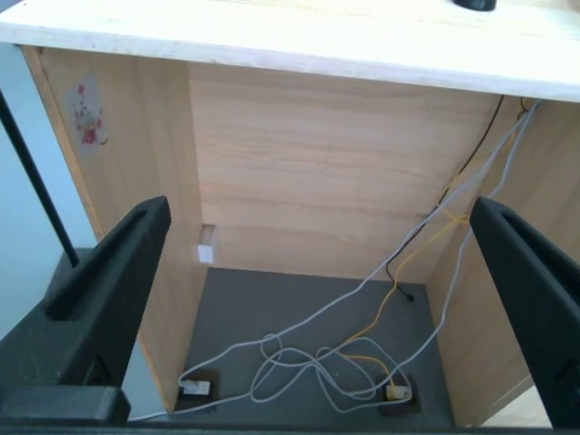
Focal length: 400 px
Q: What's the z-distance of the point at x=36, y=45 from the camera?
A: 34.5 centimeters
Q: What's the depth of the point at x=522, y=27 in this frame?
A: 43.5 centimeters
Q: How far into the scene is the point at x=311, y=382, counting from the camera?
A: 112.8 centimeters
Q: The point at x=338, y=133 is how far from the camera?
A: 97.3 centimeters
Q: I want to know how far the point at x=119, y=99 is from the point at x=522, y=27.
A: 49.2 centimeters
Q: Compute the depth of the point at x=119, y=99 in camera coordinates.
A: 54.5 centimeters
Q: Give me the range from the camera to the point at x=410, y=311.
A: 128.7 centimeters
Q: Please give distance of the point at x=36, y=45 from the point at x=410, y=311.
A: 120.1 centimeters
